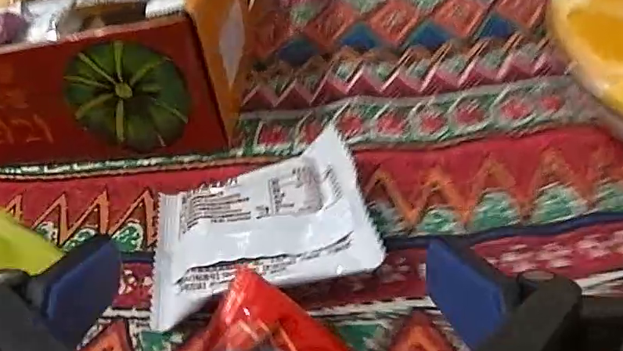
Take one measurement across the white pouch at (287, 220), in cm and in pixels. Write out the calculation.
True span ~ 7.7 cm
Edges: (153, 269), (361, 194)
Apparent span = sqrt((361 - 153)**2 + (269 - 194)**2) = 221 px
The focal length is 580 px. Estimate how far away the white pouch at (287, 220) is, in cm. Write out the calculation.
Depth = focal length * true span / apparent span = 580 * 7.7 / 221 = 20.2 cm
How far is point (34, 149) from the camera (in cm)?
26.4
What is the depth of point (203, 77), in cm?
22.7
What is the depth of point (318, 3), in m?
0.34
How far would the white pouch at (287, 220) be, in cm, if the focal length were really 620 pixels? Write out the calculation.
Depth = focal length * true span / apparent span = 620 * 7.7 / 221 = 21.6 cm
